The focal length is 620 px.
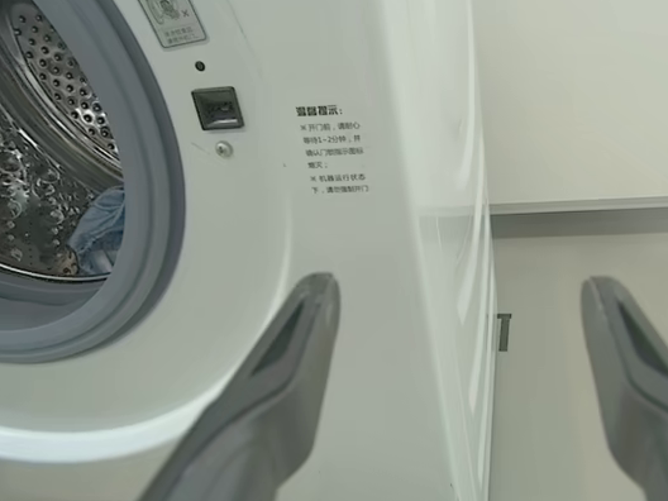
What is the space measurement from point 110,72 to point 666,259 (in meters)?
0.870

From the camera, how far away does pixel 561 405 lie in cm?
72.0

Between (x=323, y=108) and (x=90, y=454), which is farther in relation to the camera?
(x=90, y=454)

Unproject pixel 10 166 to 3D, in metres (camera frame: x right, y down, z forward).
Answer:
(-0.346, -0.091, 0.719)

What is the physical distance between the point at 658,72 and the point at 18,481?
88.3 cm

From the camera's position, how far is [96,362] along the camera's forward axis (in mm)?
456

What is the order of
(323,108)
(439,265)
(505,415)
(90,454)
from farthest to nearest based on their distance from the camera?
(505,415) → (90,454) → (439,265) → (323,108)

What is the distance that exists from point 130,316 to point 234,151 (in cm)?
14.6

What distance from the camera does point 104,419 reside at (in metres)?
0.481

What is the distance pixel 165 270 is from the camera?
15.54 inches

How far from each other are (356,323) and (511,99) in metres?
0.642

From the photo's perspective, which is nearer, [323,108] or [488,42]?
[323,108]

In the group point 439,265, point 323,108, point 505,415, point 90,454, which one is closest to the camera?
point 323,108

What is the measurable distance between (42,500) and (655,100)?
87.3cm

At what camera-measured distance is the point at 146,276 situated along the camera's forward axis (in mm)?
398

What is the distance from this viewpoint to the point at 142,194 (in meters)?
0.364

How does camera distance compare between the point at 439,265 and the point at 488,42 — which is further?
the point at 488,42

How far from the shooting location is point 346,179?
0.311 metres

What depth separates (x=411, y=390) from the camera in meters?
0.381

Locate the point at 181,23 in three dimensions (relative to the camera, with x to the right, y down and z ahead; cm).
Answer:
(-7.3, -10.9, 30.9)

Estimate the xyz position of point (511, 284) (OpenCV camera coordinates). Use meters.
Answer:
(0.273, 0.053, 0.944)

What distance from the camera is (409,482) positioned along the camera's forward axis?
42.9cm

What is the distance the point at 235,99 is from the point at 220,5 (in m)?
0.046
